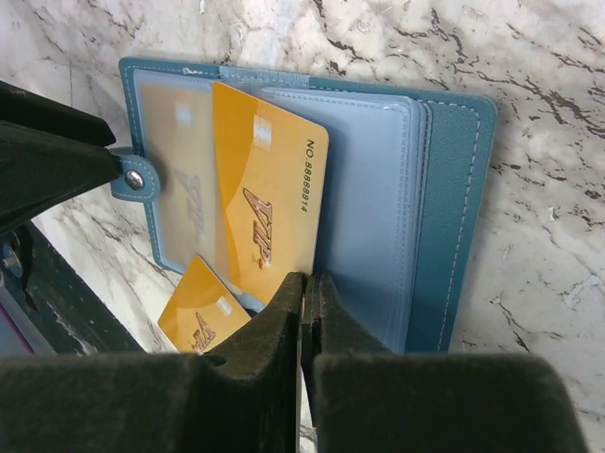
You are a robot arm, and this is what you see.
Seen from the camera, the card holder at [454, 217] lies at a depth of 0.11 metres.
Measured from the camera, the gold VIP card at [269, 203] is 0.14 metres away.
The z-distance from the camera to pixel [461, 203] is 0.11 metres.
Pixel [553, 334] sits 0.11 metres from the camera.
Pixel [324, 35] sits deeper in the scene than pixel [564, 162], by 0.03 metres.
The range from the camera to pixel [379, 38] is 0.12 metres.
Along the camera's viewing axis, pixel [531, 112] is 0.10 metres out.
